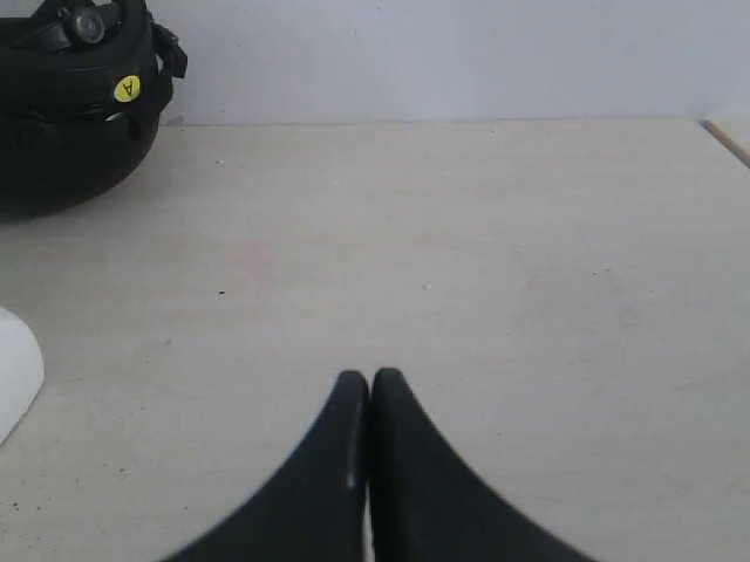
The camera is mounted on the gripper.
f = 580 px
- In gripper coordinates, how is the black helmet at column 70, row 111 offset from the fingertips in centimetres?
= 21.4 left / 2.4 up / 33.3 forward
